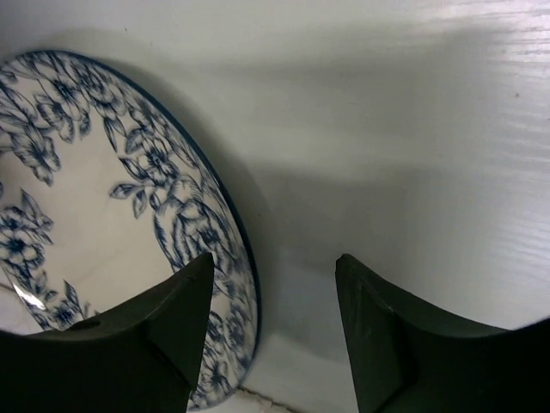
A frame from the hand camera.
**Question:** Where along the depth axis is the spot at pixel (522,55), counting from the camera?
(1) 98 mm
(2) 15 mm
(3) 28 mm
(4) 52 mm
**Answer:** 1

**Question:** Measured from the camera, is the spot at pixel (407,123) farther than the spot at pixel (296,293)?
(1) No
(2) Yes
**Answer:** 1

**Question:** Out of the spot at pixel (22,95) and the spot at pixel (516,293), which is closer in?
(1) the spot at pixel (22,95)
(2) the spot at pixel (516,293)
**Answer:** 2

